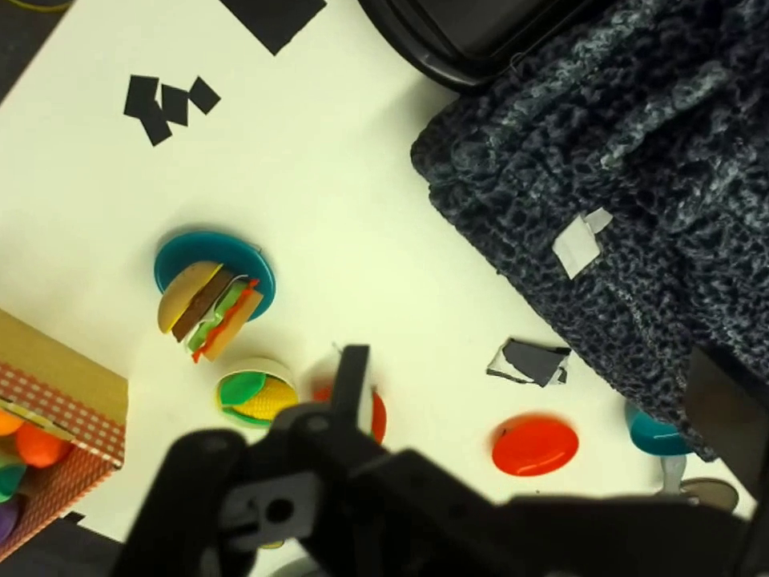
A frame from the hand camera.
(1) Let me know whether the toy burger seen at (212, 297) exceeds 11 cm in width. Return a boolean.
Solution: false
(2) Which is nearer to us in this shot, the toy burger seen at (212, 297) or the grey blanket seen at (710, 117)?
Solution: The grey blanket, I think.
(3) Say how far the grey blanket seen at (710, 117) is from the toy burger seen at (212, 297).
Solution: Around 38.1 cm.
